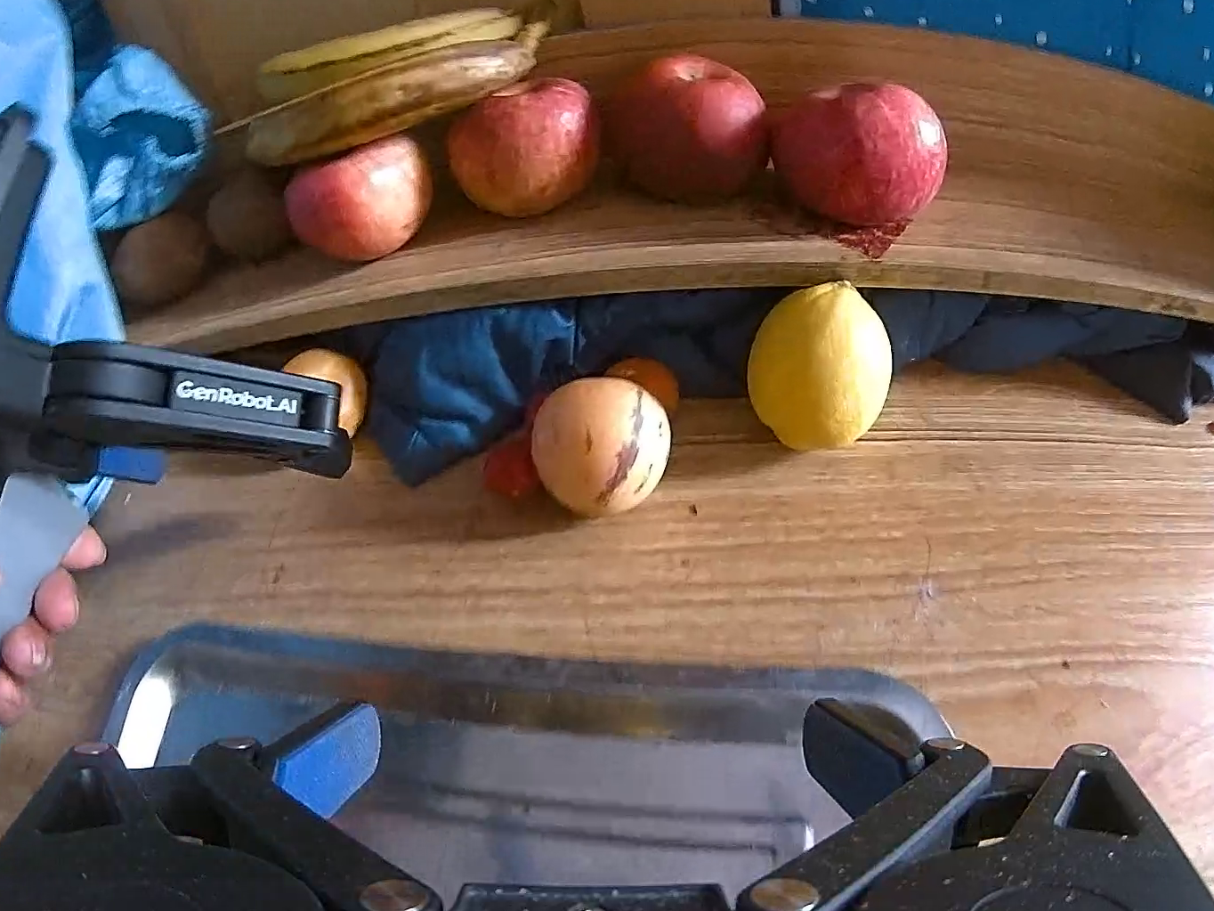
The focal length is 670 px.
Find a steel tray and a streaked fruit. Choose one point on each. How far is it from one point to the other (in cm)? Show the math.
Steel tray: at (493, 654), depth ≈ 20.6 cm
Streaked fruit: at (602, 443), depth ≈ 21.1 cm
Gap across the image ≈ 7.5 cm
Depth gap = 21.1 - 20.6 = 0.5 cm
Total distance = √(gap across the image² + depth gap²) = √(7.5² + 0.5²) = 7.5 cm
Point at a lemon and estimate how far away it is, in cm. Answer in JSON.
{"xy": [819, 369], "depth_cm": 21.2}
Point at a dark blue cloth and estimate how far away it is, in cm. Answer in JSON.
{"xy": [457, 376], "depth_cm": 26.5}
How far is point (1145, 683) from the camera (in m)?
0.169
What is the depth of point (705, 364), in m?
0.266
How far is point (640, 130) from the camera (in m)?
0.223
